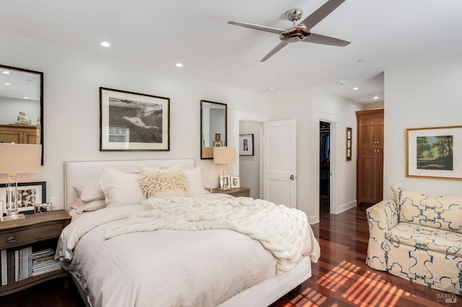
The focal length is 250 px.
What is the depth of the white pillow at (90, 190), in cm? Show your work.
Endpoints: (77, 193), (101, 189)
True size ≈ 28.1 cm
Size in pixels = √((101 − 77)² + (193 − 189)²) = 24 px
Distance from the camera = focal length × true size ÷ size in pixels = 250 × 28.1 ÷ 24 = 292.7 cm
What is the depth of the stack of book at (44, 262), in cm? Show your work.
Endpoints: (31, 272), (60, 264)
True size ≈ 30.6 cm
Size in pixels = √((60 − 31)² + (272 − 264)²) = 30 px
Distance from the camera = focal length × true size ÷ size in pixels = 250 × 30.6 ÷ 30 = 255.0 cm
